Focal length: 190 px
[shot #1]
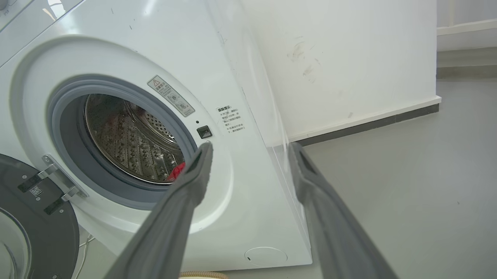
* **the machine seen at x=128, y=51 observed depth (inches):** 11.1
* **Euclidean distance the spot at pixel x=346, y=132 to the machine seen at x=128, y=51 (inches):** 37.5
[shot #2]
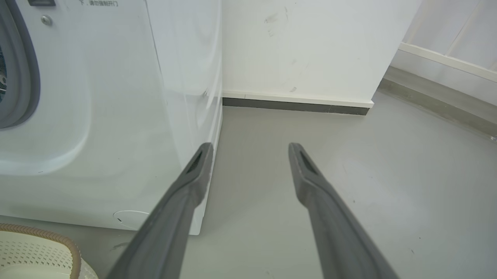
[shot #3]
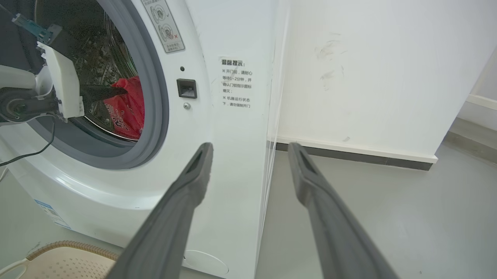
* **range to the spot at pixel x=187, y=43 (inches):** 7.8
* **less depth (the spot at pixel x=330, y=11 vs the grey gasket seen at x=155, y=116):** grey gasket seen at x=155, y=116
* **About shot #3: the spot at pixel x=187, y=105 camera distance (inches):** 9.2
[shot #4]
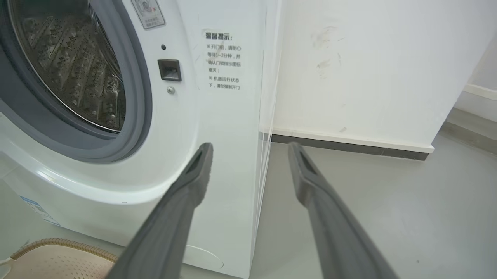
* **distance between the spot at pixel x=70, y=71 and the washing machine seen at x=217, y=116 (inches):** 23.0
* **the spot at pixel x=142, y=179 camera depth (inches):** 12.7
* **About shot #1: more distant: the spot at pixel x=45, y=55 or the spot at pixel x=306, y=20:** spot at pixel x=306, y=20
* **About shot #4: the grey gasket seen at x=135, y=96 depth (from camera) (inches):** 8.9
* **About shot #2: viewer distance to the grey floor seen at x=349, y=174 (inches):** 25.5
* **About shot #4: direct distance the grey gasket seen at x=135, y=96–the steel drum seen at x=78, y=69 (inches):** 19.4
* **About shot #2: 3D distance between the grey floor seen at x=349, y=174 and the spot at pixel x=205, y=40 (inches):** 23.8
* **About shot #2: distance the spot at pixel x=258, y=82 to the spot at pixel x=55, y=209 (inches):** 29.7
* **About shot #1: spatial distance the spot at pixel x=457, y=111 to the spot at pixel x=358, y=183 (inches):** 23.2
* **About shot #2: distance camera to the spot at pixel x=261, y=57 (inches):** 30.2
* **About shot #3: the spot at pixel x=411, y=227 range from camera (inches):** 23.4
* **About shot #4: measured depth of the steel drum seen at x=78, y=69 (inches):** 21.0
